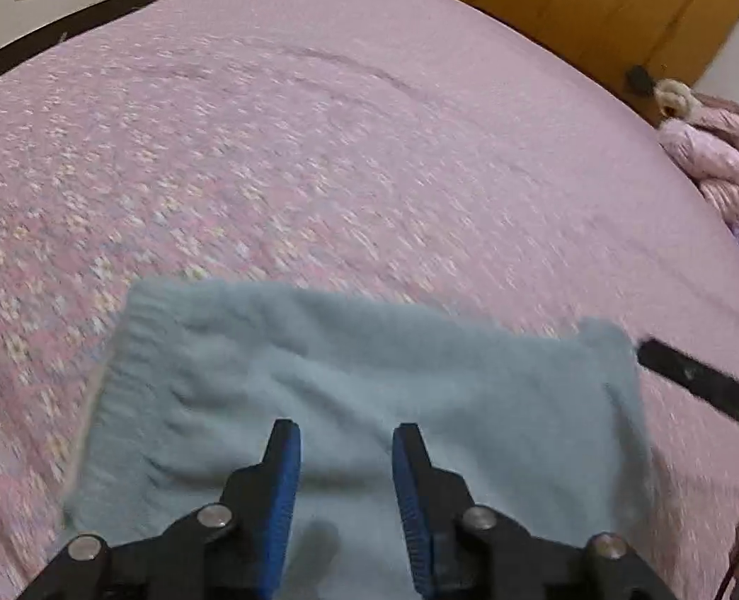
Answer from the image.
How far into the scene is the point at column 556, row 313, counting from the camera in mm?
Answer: 298 mm
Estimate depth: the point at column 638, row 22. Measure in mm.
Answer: 1705 mm
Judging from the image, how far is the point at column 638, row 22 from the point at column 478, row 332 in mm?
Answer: 2601 mm
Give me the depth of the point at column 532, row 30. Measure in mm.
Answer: 1919 mm
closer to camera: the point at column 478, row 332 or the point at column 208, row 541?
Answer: the point at column 208, row 541
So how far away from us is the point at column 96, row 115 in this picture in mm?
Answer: 234 mm
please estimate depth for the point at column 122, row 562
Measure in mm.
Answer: 60 mm
